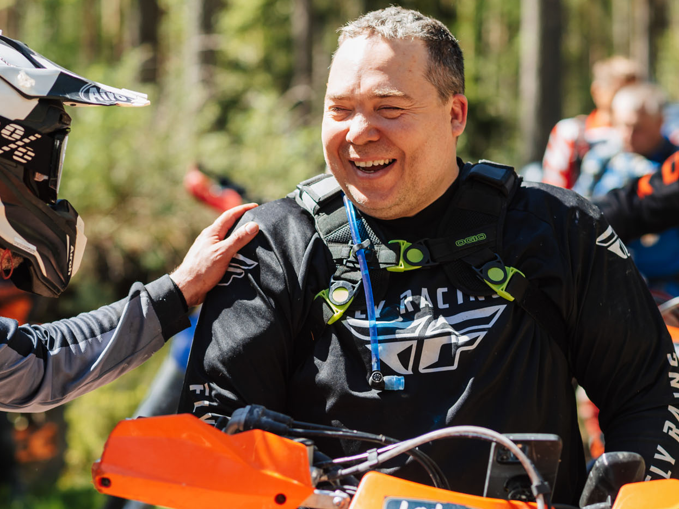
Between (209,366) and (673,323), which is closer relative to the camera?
(209,366)

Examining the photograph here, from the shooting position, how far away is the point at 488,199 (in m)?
2.54

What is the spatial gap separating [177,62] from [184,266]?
15.2 meters

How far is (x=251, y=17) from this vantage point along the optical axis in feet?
76.5

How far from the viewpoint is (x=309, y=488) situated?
1730mm

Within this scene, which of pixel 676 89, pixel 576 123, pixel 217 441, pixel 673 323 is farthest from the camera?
pixel 676 89

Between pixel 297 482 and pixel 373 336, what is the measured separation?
696mm

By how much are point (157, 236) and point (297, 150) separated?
1.98m

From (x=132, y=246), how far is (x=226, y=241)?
7.14 metres

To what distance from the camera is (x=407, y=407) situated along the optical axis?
92.1 inches

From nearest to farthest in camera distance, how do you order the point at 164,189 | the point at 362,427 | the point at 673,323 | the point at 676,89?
the point at 362,427 → the point at 673,323 → the point at 164,189 → the point at 676,89

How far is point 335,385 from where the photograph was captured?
2.37 metres

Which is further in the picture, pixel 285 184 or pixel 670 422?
pixel 285 184

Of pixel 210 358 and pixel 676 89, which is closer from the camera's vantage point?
pixel 210 358

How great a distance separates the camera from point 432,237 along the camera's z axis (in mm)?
2514

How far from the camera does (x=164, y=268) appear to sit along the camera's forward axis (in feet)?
31.1

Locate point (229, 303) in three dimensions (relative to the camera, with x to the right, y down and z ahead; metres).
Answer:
(-0.30, 0.14, 2.44)

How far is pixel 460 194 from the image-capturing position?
2.55 metres

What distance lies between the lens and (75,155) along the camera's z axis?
9.21 m

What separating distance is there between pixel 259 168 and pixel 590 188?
505 centimetres

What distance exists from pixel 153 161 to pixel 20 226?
25.3 feet

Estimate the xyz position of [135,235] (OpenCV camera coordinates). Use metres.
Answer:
(-2.17, -0.20, 9.39)

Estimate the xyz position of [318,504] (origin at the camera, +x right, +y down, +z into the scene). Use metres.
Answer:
(-0.04, 0.50, 1.79)
